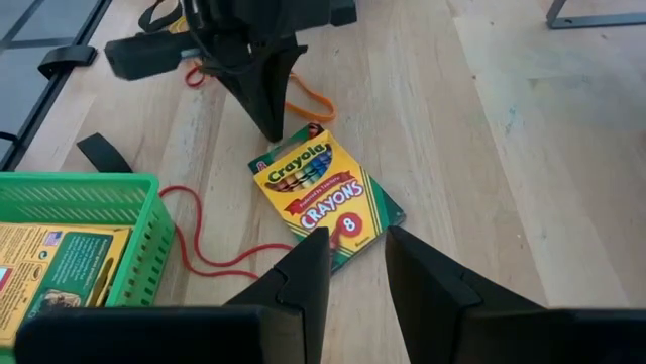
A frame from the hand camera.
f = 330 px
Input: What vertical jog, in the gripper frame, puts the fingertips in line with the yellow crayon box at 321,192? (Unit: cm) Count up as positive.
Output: -3.4
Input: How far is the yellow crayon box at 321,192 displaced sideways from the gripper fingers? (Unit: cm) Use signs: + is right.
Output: -1.3
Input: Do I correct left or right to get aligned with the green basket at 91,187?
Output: left
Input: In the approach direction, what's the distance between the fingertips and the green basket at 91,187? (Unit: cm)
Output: 10.2
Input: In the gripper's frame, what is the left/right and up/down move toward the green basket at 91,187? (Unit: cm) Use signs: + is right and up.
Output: [-16.4, -2.2]
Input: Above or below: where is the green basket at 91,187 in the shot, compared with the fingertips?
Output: above
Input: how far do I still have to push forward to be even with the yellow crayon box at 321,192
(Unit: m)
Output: 0.124
